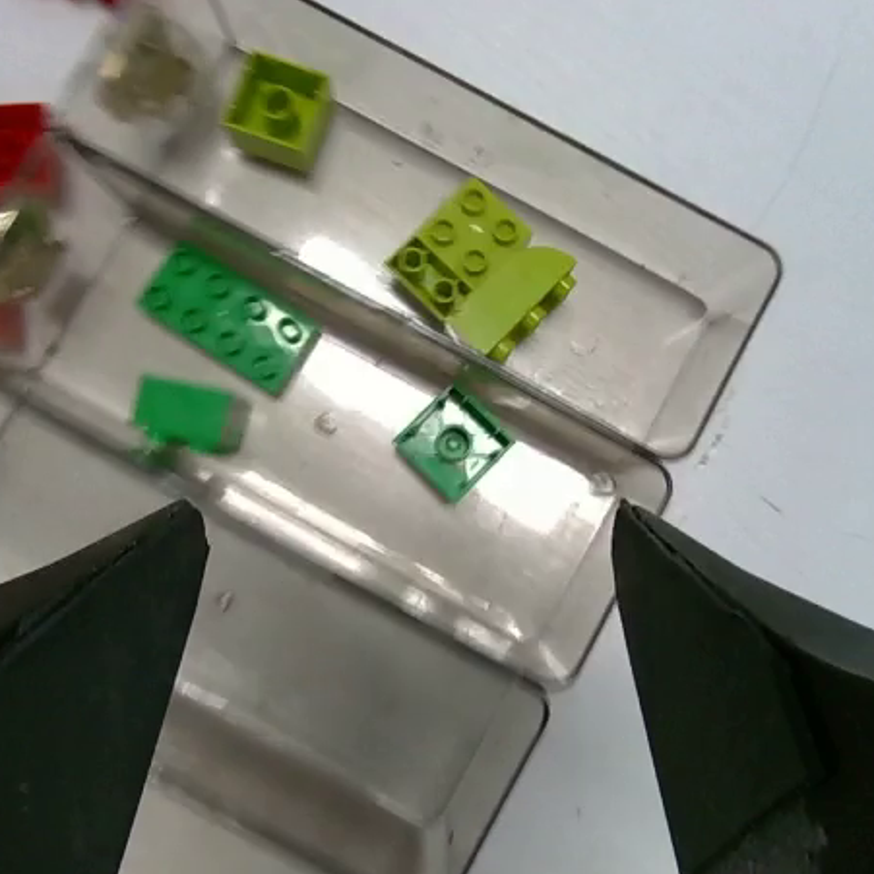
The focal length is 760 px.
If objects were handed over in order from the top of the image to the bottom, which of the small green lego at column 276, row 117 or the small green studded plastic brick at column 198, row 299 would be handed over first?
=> the small green lego
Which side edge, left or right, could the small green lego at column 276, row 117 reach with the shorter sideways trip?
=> left
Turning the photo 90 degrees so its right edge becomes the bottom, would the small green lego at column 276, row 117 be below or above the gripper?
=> above
